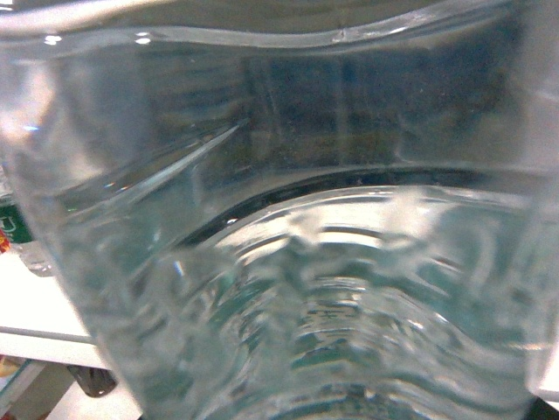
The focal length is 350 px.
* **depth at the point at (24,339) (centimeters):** 39.8
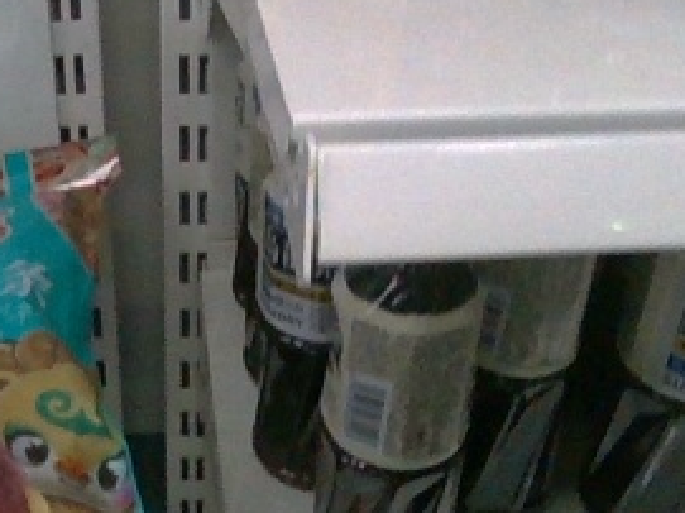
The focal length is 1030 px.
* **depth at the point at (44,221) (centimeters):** 55.1
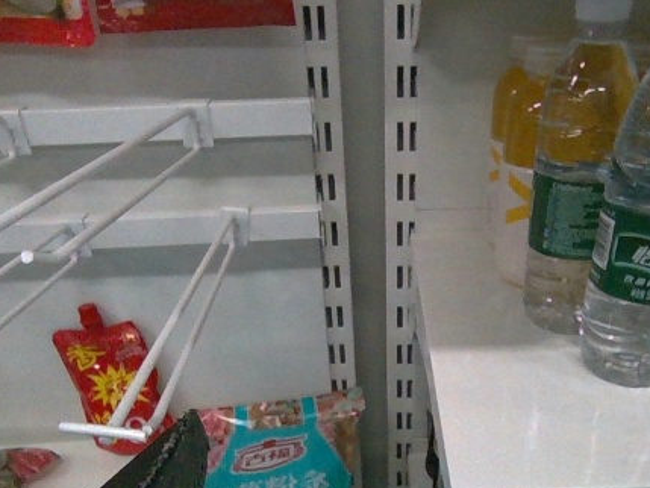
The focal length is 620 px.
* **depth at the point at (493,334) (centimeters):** 43.1
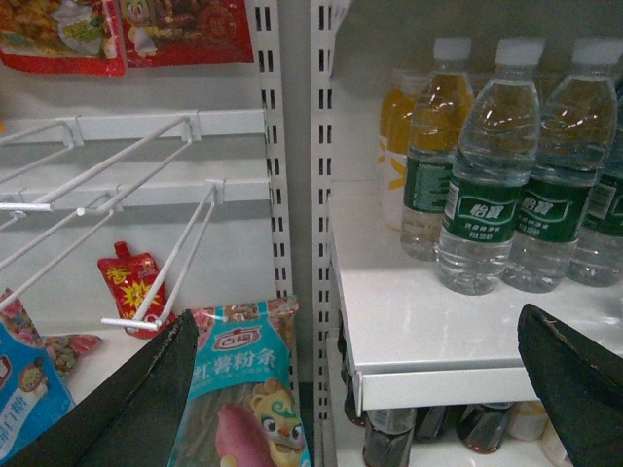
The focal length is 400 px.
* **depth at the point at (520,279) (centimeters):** 39.0
